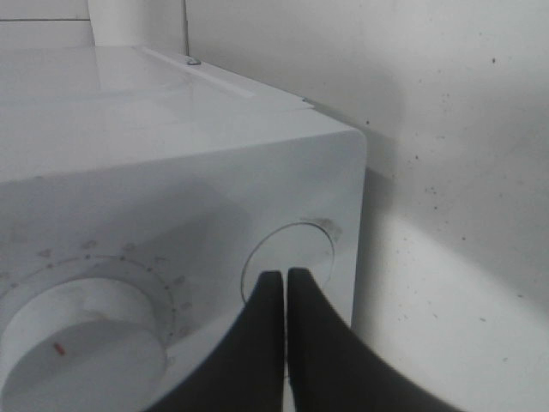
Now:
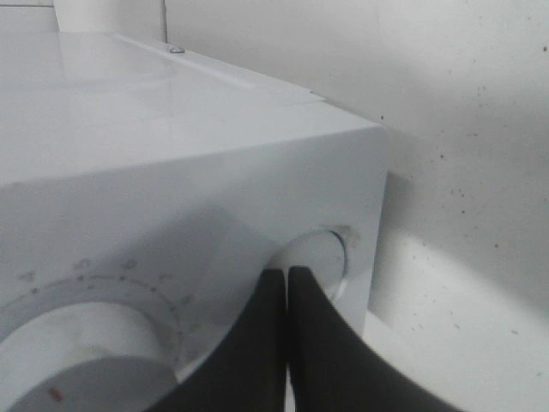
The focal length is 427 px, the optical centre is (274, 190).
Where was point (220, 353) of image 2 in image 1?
on the gripper
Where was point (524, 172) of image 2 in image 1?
[483, 170]
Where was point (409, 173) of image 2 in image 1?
[391, 174]
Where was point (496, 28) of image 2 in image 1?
[456, 41]
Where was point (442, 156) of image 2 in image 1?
[416, 157]
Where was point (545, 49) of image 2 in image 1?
[493, 60]
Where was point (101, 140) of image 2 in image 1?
[108, 143]
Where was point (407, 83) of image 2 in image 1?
[387, 91]
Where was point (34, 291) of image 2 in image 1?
[50, 266]
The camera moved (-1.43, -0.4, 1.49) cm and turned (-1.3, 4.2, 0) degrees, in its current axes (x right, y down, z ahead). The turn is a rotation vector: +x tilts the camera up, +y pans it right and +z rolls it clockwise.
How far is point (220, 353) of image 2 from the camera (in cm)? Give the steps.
Match in image 1: it moves with the camera, so can't triangulate
Estimated depth ≈ 7.7 cm
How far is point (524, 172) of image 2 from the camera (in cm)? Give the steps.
Match in image 1: (483, 170)
Lens distortion: small
Corrected for the turn = (483, 170) rotated by (1.3, -4.2, 0) degrees = (446, 161)
Disparity in x = 446 - 524 = -78 px
Pixels from centre = 446 - 274 = 172 px
Depth = (focal length * move right - pixels from centre * move ahead) / disparity = (427 * (-1.43) - 172 * 1.49) / (-78) = (-610.61 - 256.28) / (-78) = -866.89 / (-78) = 11.1 cm
